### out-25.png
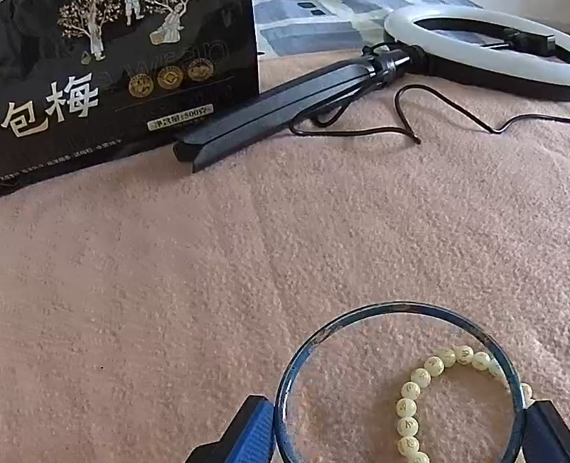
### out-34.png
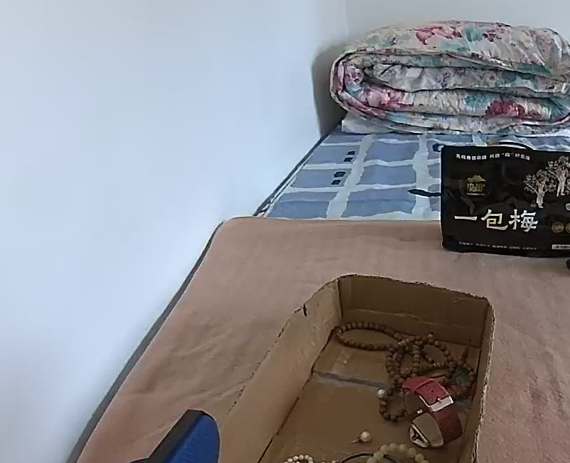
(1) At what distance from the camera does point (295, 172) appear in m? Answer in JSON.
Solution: {"estimate_m": 1.049}
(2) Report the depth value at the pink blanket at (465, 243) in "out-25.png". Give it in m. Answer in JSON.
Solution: {"estimate_m": 0.213}
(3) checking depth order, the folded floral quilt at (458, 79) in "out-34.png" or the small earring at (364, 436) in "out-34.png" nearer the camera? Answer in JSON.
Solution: {"estimate": "small earring"}
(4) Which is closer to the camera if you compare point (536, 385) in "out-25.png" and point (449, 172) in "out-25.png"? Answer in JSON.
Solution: {"estimate": "point (536, 385) in \"out-25.png\""}
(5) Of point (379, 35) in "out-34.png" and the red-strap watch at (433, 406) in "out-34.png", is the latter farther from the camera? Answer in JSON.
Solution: {"estimate": false}
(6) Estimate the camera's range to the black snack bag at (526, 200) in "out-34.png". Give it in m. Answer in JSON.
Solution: {"estimate_m": 0.510}
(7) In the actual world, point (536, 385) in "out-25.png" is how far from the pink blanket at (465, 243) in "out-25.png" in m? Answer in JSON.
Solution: {"estimate_m": 0.086}
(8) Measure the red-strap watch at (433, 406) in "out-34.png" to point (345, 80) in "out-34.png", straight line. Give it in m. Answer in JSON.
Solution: {"estimate_m": 1.033}
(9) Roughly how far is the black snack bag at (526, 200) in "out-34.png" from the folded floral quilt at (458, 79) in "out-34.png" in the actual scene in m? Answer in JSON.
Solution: {"estimate_m": 0.717}
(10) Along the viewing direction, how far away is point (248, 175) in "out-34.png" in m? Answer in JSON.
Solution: {"estimate_m": 0.826}
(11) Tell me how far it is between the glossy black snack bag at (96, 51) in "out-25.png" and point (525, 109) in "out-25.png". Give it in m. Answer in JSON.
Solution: {"estimate_m": 0.329}
